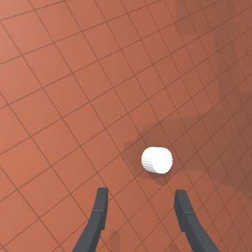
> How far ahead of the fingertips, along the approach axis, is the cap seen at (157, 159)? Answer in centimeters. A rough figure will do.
Something like 7 centimeters.
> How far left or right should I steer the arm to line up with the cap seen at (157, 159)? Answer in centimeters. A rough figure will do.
Probably 2 centimeters to the right.
